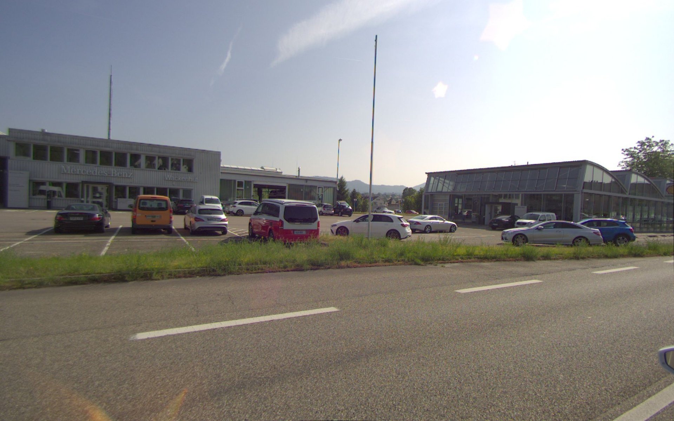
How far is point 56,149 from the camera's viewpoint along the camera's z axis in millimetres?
36394

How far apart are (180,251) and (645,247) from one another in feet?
66.1

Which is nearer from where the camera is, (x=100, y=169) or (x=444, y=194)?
(x=100, y=169)

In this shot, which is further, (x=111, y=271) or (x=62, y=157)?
(x=62, y=157)

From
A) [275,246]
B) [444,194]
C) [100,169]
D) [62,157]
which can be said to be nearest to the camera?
[275,246]

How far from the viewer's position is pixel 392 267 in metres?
10.2

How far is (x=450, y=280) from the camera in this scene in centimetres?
820

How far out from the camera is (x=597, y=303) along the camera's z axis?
6300 mm

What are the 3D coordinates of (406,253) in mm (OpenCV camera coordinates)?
(2238, 1300, 11581)

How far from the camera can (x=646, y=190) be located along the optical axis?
41.3 metres

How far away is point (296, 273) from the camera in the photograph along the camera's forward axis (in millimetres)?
9014

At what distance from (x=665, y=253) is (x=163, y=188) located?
44463 millimetres

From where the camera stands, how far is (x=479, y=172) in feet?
141

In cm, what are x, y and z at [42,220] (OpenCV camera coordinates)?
(-1663, 38, 1933)

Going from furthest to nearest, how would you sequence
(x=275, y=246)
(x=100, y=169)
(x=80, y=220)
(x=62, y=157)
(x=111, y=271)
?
1. (x=62, y=157)
2. (x=100, y=169)
3. (x=80, y=220)
4. (x=275, y=246)
5. (x=111, y=271)

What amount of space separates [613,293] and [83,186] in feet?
126

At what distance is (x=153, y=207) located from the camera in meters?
16.5

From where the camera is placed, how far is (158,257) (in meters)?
8.95

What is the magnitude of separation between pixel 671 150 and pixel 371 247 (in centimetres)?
8921

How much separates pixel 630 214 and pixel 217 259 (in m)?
47.2

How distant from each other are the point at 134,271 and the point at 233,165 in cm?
4722

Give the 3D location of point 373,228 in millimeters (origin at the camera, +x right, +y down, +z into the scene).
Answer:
(1764, 753, 17945)

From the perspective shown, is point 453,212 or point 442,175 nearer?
point 453,212
